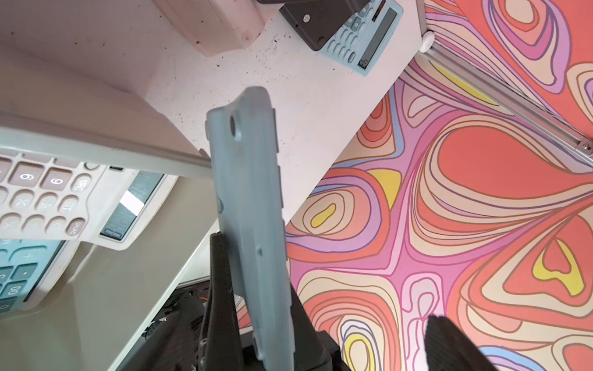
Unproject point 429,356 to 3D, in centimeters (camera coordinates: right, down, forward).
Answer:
(4.3, 5.1, 9.4)

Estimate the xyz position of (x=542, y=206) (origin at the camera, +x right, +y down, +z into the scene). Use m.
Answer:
(0.552, 0.044, 0.611)

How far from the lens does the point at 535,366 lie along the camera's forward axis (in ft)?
1.96

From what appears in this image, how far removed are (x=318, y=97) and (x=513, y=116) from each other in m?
0.49

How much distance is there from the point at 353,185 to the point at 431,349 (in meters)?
0.74

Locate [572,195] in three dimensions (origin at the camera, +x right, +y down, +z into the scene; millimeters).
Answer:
(603, 21, 587)

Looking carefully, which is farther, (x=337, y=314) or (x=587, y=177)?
(x=337, y=314)

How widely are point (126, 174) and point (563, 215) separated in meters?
0.80

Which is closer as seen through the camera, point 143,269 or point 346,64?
point 143,269

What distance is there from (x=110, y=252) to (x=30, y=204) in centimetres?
11.1

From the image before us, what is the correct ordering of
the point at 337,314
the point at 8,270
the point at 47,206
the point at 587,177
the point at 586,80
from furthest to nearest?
the point at 337,314, the point at 587,177, the point at 586,80, the point at 8,270, the point at 47,206

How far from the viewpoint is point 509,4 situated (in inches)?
17.03

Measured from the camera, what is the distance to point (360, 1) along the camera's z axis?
1.223ft

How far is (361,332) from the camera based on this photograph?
77.7cm

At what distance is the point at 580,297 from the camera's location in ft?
1.87

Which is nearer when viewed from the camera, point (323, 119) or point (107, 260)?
point (107, 260)

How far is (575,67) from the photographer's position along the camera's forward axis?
44.0cm

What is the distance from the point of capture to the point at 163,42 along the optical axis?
0.959 ft

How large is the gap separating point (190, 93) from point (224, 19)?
0.11m

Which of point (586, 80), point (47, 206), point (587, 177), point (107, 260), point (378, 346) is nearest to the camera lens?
point (47, 206)

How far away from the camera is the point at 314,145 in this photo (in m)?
0.64

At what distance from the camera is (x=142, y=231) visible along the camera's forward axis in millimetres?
322

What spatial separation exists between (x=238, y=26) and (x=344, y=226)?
24.55 inches
